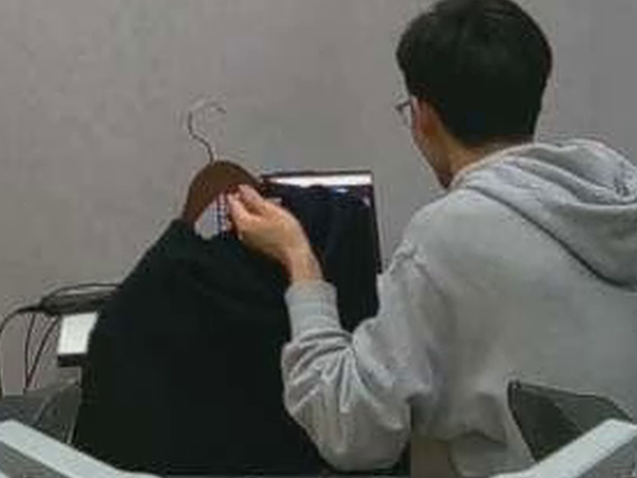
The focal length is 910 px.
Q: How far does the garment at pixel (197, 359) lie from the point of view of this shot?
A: Estimated at 1.192 m.
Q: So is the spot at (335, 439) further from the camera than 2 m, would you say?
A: Nope
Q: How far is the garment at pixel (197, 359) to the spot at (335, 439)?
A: It's about 0.238 m.
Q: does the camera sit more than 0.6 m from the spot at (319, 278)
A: Yep
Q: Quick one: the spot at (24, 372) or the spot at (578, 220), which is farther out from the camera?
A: The spot at (24, 372) is the more distant one.
